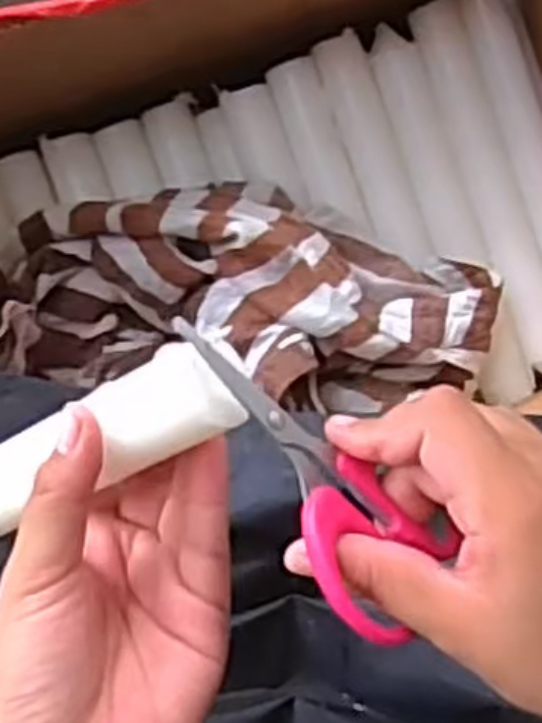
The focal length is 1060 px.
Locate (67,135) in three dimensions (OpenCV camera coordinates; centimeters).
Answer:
(-11.4, -12.7, 61.3)

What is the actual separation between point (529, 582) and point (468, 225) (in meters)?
0.346

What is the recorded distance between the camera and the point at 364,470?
12.94 inches

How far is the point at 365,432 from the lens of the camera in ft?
1.052

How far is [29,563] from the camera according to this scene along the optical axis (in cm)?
33.3

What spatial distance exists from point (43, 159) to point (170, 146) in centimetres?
7.2

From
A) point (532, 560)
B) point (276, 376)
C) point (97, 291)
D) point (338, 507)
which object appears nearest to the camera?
point (532, 560)

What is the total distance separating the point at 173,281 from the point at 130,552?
21.5 cm

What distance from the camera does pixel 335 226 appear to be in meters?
0.572

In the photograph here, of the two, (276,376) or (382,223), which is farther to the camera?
(382,223)

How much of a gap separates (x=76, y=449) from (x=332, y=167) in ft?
1.023

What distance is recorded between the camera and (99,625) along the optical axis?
1.157ft

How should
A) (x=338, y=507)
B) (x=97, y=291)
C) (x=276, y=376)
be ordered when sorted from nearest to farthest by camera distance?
(x=338, y=507) < (x=276, y=376) < (x=97, y=291)

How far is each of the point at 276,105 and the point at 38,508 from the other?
329 mm

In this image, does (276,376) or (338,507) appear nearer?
(338,507)

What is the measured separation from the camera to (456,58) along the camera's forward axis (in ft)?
1.950

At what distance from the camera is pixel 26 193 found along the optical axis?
610mm

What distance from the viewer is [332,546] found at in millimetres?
314

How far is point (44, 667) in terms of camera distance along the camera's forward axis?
32.7 centimetres

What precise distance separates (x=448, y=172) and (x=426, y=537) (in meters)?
0.324

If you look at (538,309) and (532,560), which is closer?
(532,560)

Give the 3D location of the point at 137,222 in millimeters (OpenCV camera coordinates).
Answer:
(-68, -72, 557)

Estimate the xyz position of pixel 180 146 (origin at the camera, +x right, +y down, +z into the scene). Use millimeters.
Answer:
(-51, -123, 617)
